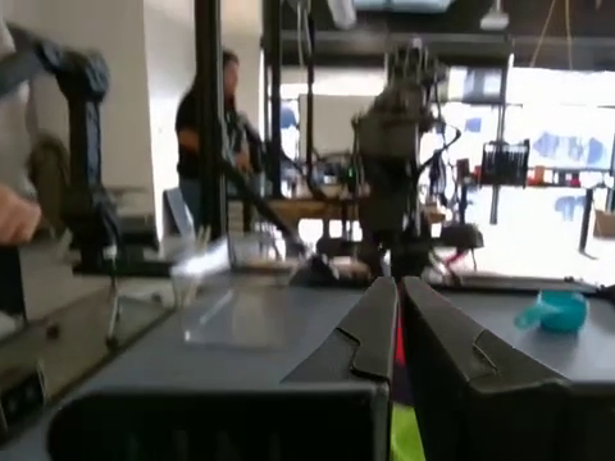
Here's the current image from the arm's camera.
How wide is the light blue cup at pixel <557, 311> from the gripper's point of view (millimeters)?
61 millimeters
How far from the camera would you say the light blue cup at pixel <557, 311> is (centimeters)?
59.2 centimeters
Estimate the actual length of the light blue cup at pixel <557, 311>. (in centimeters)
9.1 centimeters
